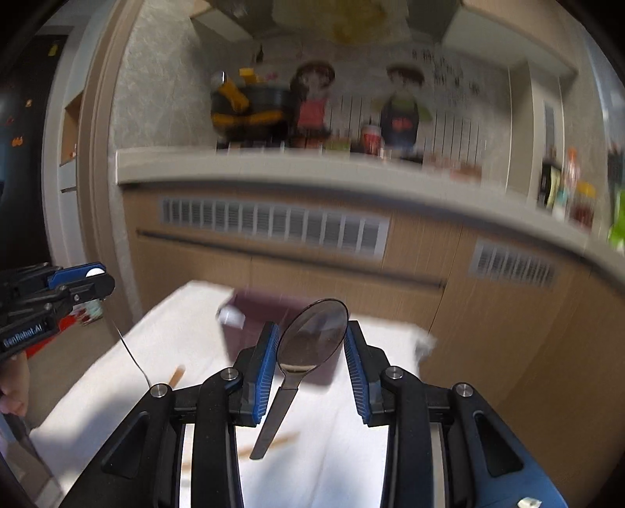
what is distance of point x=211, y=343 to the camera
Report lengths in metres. Somewhere near 0.407 metres.
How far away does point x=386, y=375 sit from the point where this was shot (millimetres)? The depth is 74 millimetres.
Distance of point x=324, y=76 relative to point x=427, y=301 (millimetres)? It comes to 967 millimetres.
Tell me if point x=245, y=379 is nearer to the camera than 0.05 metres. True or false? False.
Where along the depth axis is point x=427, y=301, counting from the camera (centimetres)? That's 47.8 centimetres.
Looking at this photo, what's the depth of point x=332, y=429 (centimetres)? Point x=332, y=429 sits about 27.3 centimetres away.
